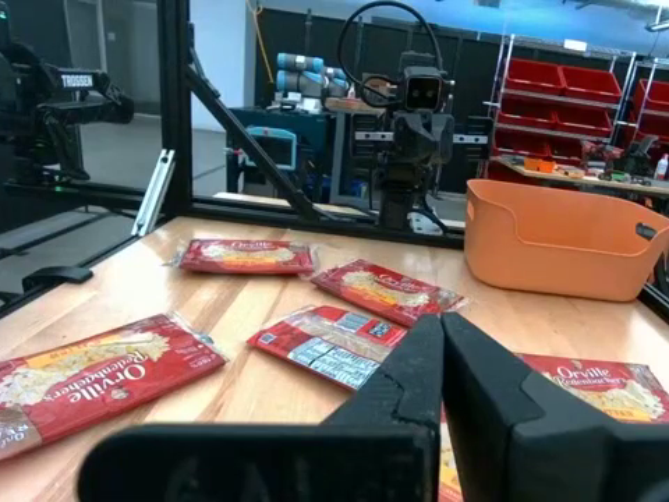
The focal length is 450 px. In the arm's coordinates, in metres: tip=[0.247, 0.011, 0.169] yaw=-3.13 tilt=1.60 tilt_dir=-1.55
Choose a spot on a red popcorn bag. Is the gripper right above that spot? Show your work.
Red popcorn bag: pixel (25, 399)
Where the gripper would land: below the picture
Error right in the picture ≈ -0.235 m
Error up in the picture ≈ 0.149 m
Picture right, in the arm's axes = (cos(yaw), sin(yaw)) = (cos(-3.13), sin(-3.13)) = (-1.000, -0.012)
Picture up, in the arm's axes = (-sin(yaw), cos(yaw)) = (0.012, -1.000)
Move = error right · picture right + error up · picture up = -0.235 · (-1.000, -0.012) + 0.149 · (0.012, -1.000) = (0.237, -0.146) m
Target = tip + move = (0.247, 0.011) + (0.237, -0.146) = (0.484, -0.135) m
Length of the move = √(0.237² + (-0.146)²) = 0.278 m
Lined up (within 0.02 m)? 0.278 ≥ 0.02, so no
